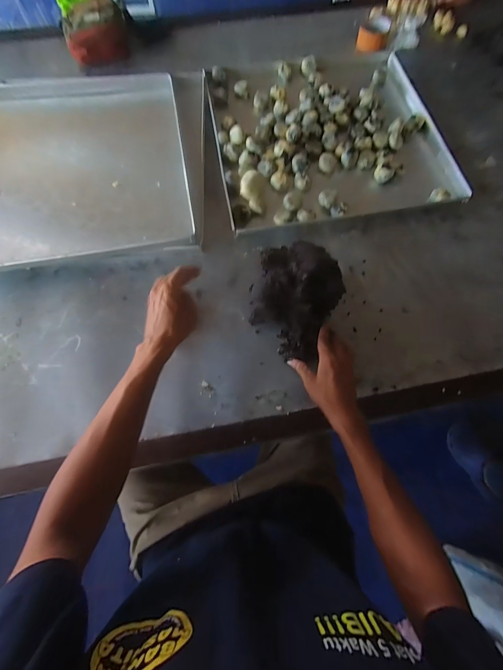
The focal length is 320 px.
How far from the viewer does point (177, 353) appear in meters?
0.57

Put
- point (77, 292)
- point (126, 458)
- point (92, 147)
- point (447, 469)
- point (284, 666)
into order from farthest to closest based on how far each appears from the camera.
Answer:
point (447, 469), point (92, 147), point (77, 292), point (126, 458), point (284, 666)

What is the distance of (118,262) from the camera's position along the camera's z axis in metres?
0.63

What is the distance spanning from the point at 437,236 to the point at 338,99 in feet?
1.29

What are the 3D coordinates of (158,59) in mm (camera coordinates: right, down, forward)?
(-254, -761, 825)

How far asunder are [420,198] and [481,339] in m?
0.31

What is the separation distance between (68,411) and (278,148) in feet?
2.13

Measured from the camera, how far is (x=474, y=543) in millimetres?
1126

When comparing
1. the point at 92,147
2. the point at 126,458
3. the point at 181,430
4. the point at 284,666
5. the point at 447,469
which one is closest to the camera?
the point at 284,666

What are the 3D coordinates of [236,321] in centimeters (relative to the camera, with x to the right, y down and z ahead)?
(-2.9, -3.0, 58.8)

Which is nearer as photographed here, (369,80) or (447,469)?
(369,80)

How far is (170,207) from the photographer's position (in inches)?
24.52

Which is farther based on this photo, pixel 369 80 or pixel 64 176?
pixel 369 80

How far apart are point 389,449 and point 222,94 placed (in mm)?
1328

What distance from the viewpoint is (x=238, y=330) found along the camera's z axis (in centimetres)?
58.1

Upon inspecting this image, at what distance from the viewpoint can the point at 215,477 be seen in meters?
0.64

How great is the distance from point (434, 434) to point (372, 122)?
105.1 centimetres

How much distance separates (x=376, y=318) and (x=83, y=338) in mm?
530

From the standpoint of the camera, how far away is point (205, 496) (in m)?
0.59

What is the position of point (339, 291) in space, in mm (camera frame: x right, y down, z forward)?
(146, -77, 532)

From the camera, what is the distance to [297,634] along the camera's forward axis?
0.873 ft

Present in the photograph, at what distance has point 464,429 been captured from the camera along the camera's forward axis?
1.12 metres
